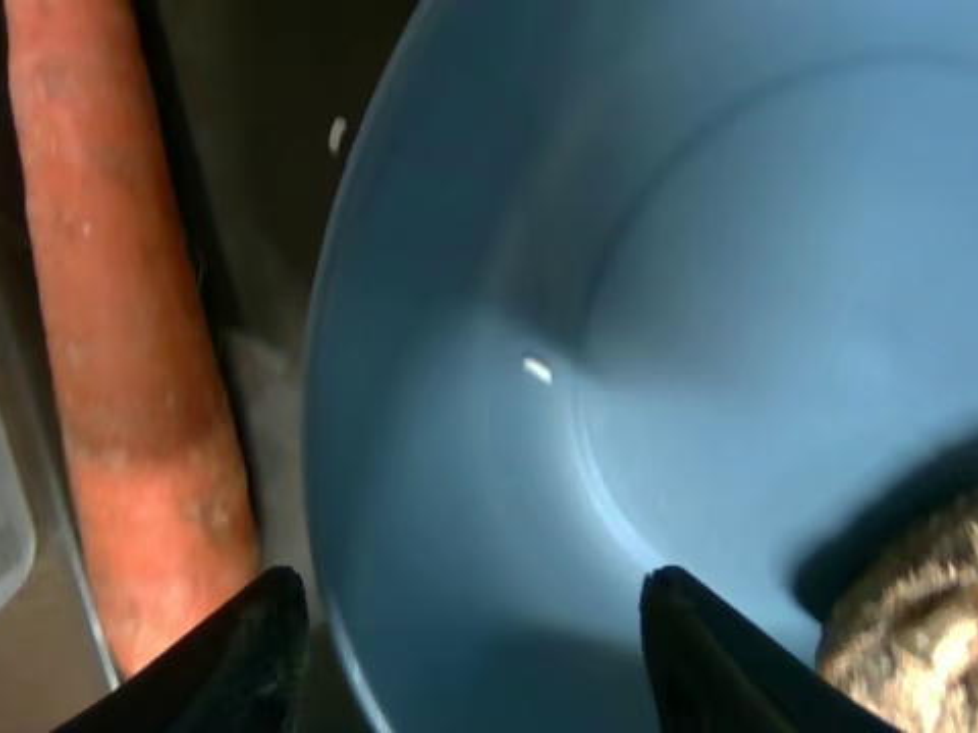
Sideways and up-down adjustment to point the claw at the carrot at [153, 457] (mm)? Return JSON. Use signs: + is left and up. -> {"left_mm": 52, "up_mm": 11}
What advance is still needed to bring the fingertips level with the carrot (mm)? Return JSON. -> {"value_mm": 20}
